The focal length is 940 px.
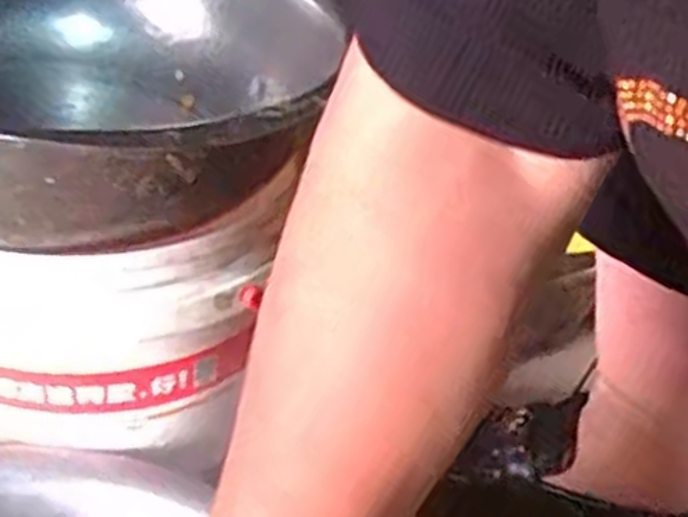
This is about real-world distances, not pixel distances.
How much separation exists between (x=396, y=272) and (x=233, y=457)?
0.298 ft

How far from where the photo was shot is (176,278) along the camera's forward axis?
457mm

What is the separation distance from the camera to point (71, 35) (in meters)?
0.634

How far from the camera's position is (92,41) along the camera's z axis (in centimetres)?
63.7

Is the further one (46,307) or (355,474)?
(46,307)

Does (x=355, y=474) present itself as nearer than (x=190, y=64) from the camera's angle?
Yes

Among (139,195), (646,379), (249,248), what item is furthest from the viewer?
(646,379)

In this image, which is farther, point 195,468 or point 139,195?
point 195,468

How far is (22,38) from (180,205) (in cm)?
26.1

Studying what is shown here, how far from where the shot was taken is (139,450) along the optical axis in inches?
19.87

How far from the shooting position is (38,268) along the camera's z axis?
449mm

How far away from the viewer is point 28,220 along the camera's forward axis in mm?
411

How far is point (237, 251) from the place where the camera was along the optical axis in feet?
1.553

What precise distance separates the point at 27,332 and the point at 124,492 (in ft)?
0.328

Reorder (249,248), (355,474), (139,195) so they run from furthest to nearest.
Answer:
1. (249,248)
2. (139,195)
3. (355,474)

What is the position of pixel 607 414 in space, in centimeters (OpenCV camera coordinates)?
(15.2, 8.9, 56.7)

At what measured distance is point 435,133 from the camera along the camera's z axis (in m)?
0.284

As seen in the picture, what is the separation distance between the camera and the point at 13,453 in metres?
0.498

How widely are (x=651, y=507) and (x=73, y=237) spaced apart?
383 millimetres

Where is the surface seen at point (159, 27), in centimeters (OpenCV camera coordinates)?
(-12.5, -15.7, 62.3)

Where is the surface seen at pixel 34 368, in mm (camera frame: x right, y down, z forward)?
(-157, 56, 472)

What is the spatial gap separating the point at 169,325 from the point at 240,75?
21.7cm

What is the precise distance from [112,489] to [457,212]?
292 millimetres
